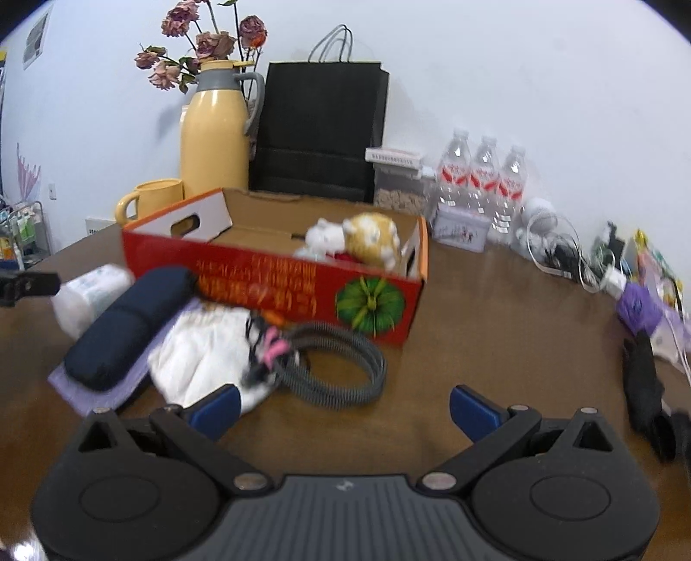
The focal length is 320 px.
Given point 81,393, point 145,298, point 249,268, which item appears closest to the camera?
point 81,393

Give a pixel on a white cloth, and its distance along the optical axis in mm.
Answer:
(207, 345), 204 mm

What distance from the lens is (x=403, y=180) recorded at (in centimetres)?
55.7

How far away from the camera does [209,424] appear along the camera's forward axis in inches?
3.99

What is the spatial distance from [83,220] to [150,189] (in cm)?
103.7

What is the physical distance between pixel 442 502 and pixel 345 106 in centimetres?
64.0

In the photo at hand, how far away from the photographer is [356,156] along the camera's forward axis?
568 millimetres

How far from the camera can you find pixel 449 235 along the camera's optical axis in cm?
57.2

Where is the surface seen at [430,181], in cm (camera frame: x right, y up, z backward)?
(15.4, 23.8, -54.2)

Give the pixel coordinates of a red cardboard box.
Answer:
(302, 285)

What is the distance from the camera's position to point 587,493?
0.042 metres

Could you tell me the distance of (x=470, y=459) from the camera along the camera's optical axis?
6.4 centimetres

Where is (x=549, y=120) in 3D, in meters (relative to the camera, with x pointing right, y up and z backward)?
(0.442, 0.417, -0.503)

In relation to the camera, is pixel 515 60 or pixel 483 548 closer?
pixel 483 548

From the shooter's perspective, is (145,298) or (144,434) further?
(145,298)

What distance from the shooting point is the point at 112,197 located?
0.933 metres

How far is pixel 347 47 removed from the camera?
0.545 meters

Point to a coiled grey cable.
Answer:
(341, 367)

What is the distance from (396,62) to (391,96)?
0.087 meters

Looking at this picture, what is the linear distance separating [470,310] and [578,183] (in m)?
0.506
